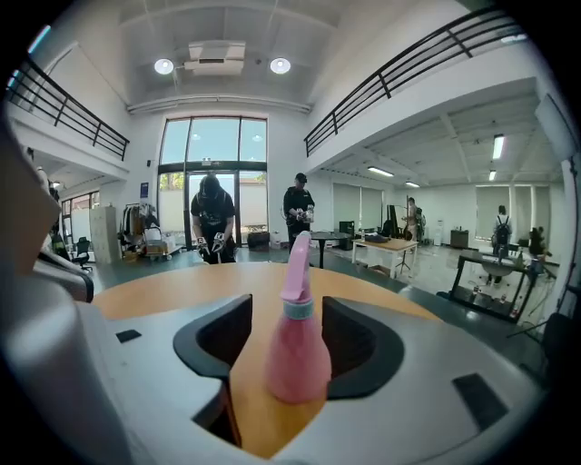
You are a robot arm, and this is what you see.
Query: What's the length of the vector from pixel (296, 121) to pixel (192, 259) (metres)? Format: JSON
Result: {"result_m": 4.36}
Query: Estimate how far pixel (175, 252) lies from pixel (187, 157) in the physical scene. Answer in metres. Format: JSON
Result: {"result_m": 2.39}
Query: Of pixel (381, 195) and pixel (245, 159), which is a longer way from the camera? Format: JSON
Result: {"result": "pixel (381, 195)"}
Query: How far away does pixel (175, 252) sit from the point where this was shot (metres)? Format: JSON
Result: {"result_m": 2.70}
